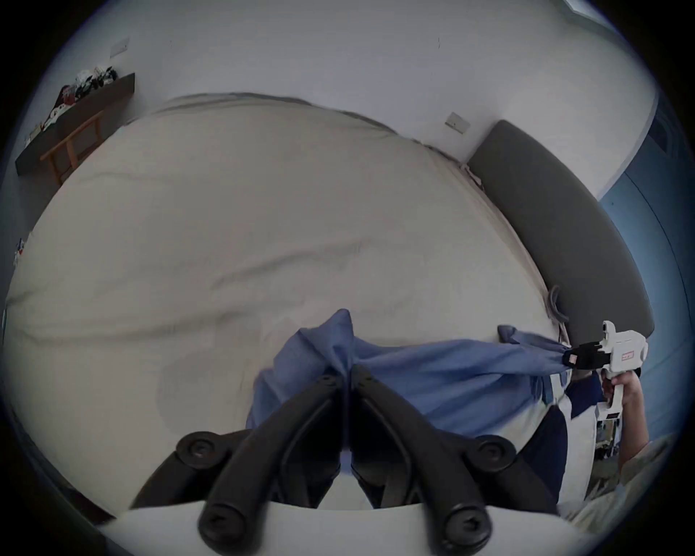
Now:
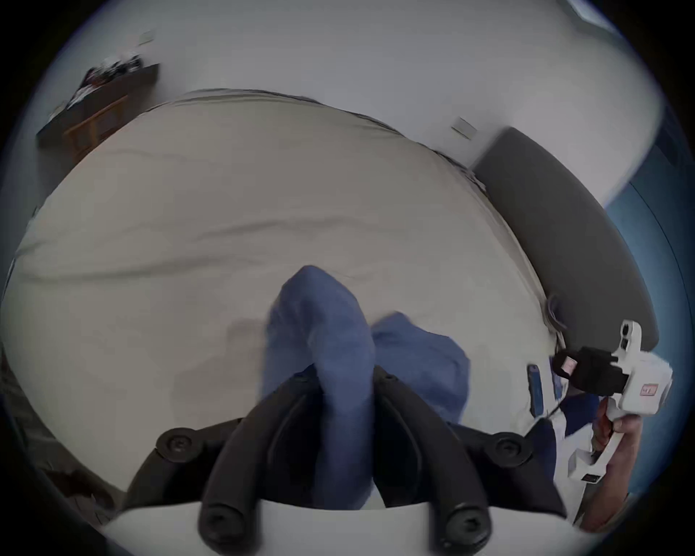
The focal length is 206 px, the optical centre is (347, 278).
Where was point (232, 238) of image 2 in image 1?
[258, 282]
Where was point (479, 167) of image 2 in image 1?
[473, 159]
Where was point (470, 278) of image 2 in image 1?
[483, 286]
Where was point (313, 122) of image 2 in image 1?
[308, 126]
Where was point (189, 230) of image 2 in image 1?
[204, 276]
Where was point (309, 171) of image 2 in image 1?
[319, 187]
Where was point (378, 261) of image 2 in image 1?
[406, 286]
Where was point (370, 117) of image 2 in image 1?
[362, 116]
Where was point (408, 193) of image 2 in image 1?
[417, 201]
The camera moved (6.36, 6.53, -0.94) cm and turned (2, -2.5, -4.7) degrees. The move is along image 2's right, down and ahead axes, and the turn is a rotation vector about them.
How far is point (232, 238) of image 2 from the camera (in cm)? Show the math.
In image 1: (258, 282)
Lens distortion: too large to triangulate
Depth by eye ≈ 27.6 cm
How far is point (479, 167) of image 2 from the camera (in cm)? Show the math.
In image 1: (473, 159)
Lens distortion: too large to triangulate
Depth by eye ≈ 110.6 cm
